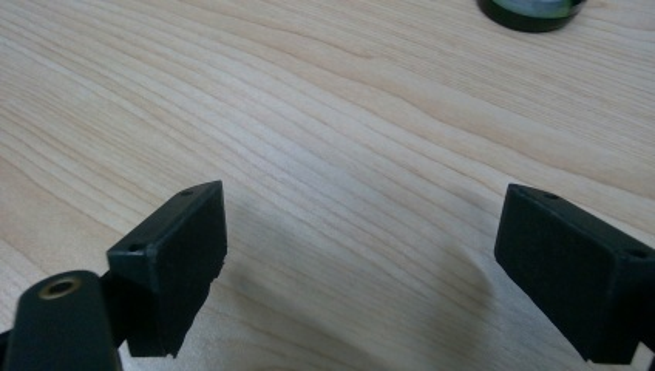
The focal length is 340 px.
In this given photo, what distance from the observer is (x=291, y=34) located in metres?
0.161

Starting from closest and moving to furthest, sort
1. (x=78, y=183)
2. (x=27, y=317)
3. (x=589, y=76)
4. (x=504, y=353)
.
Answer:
1. (x=27, y=317)
2. (x=504, y=353)
3. (x=78, y=183)
4. (x=589, y=76)

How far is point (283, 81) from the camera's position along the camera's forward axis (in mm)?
146

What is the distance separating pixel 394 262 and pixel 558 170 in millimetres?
73

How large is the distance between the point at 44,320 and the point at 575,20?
0.740 feet

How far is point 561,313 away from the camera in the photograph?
0.072 m

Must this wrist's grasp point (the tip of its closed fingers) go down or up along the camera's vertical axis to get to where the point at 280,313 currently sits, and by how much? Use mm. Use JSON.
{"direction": "down", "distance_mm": 32}

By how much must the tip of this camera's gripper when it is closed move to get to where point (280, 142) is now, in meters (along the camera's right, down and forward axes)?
(-0.027, -0.023, 0.018)

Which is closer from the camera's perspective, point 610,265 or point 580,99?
point 610,265

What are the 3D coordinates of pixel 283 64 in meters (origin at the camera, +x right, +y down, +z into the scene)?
(-0.020, -0.054, 0.151)

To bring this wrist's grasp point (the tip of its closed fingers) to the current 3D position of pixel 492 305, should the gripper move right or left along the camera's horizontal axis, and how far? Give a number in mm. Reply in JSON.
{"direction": "right", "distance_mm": 41}

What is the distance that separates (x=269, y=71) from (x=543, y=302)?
129 mm

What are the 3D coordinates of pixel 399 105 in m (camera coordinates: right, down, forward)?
(0.030, -0.033, 0.139)

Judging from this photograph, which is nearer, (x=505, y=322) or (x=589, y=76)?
(x=505, y=322)

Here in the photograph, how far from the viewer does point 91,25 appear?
6.48 inches

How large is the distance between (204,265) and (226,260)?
1.17 inches

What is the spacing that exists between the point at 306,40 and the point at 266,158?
67 millimetres

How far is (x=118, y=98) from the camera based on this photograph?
141mm

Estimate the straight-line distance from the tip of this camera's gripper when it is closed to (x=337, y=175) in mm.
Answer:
16

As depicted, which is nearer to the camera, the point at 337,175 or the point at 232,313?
the point at 232,313

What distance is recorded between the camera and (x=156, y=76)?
0.147 m

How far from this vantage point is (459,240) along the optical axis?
11.1 centimetres

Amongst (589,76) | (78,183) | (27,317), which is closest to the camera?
(27,317)

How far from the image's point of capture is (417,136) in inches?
5.17

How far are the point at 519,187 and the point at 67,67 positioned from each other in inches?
7.37

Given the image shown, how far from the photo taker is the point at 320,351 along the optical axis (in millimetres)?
95

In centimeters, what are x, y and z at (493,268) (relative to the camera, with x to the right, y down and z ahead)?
(5.3, 2.6, 10.6)
